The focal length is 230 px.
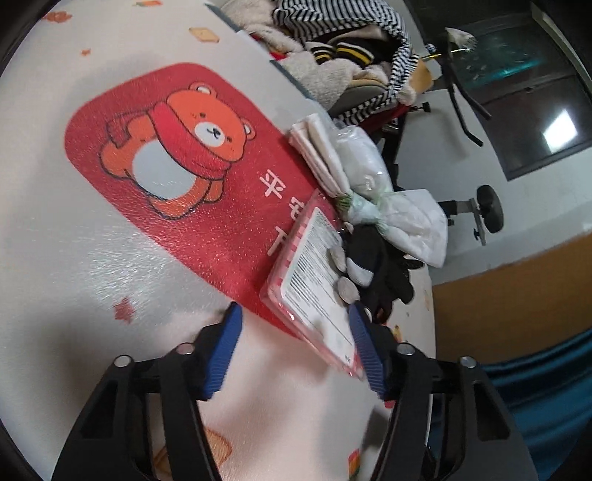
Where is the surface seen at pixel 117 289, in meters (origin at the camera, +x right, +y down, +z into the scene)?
(-0.088, 0.021, 0.086)

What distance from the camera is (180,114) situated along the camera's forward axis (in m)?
0.14

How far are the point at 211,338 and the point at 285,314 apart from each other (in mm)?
46

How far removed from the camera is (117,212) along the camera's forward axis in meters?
0.10

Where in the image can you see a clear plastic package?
(315, 274)

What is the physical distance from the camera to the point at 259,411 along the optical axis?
11.8cm

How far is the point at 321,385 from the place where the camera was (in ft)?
0.53

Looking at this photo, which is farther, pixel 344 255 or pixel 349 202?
pixel 349 202

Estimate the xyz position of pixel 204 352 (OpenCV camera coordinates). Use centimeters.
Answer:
(-3.4, 4.0, 7.4)

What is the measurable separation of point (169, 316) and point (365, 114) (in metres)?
0.64

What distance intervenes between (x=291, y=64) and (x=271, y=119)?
358mm

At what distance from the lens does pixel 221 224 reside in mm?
144

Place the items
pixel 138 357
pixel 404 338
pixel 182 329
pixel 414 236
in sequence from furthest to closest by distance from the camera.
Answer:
1. pixel 404 338
2. pixel 414 236
3. pixel 182 329
4. pixel 138 357

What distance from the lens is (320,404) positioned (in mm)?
155

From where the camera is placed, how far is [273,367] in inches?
5.43

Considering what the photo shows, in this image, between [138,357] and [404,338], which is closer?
[138,357]

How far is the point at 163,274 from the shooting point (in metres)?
0.11
